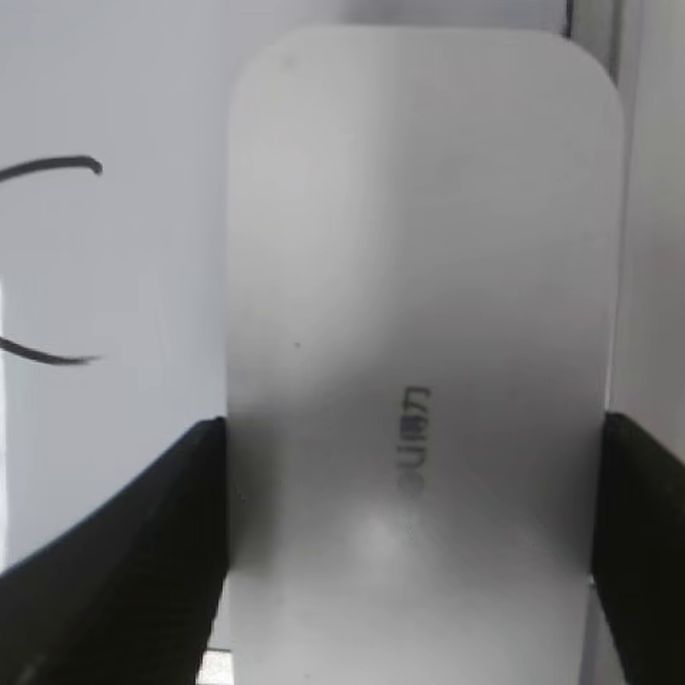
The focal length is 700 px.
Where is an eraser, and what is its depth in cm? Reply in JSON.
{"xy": [421, 284], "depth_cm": 10.6}
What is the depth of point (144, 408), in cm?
18.9
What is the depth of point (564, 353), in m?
0.11
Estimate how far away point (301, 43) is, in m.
0.10
